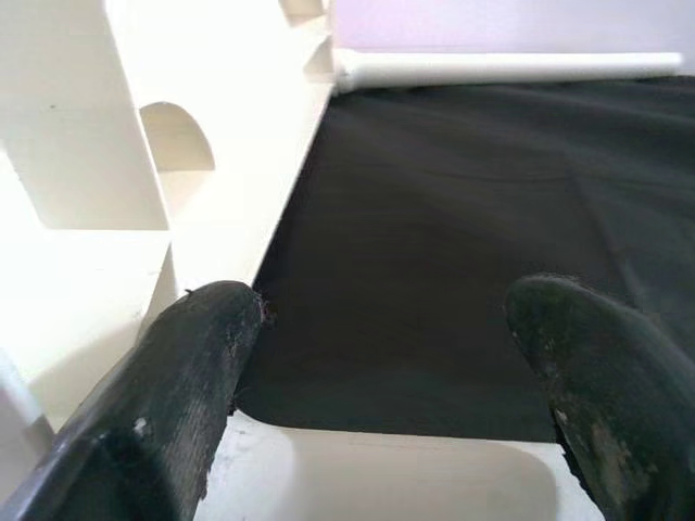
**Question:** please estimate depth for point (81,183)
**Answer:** about 9.0 centimetres

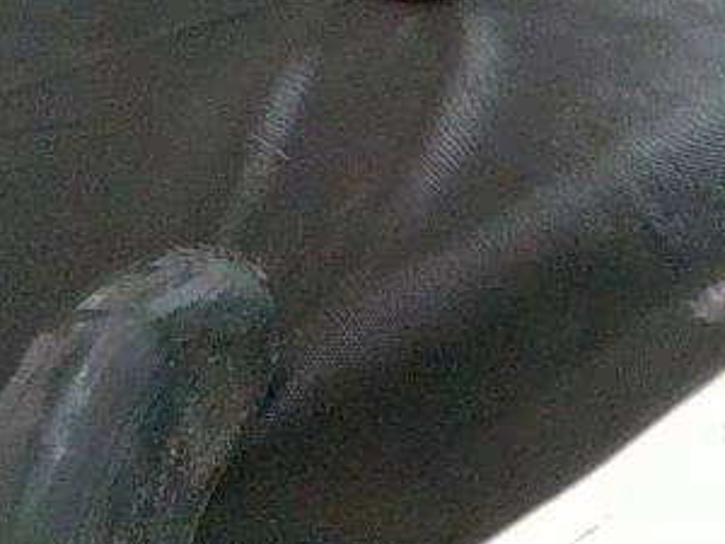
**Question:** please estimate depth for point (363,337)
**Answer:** about 12.2 centimetres

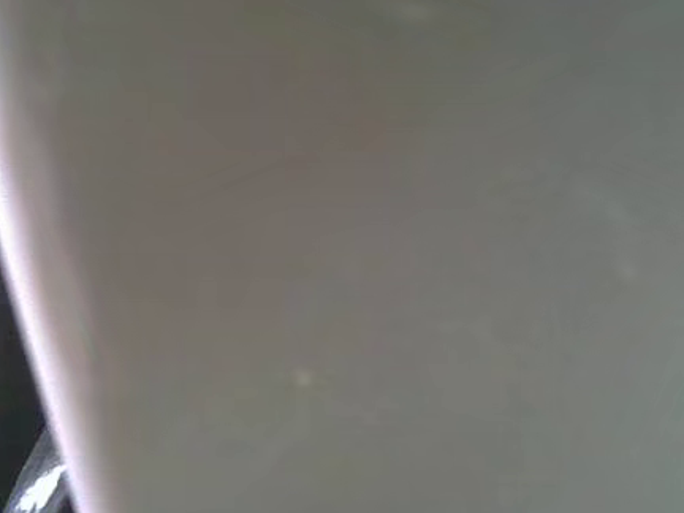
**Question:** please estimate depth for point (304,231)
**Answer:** about 4.6 centimetres

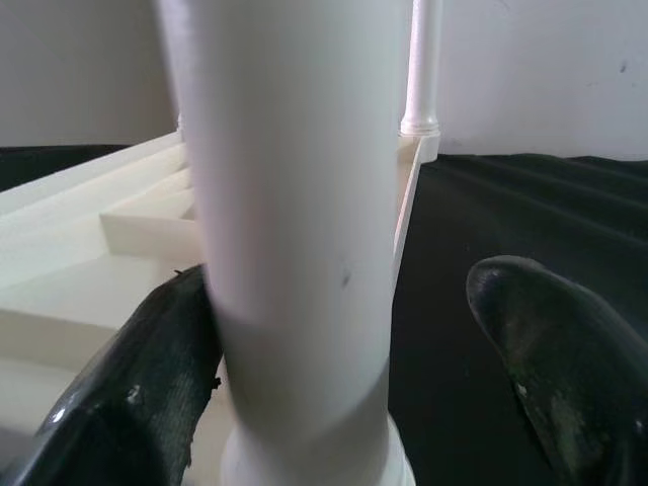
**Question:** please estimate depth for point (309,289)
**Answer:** about 6.6 centimetres

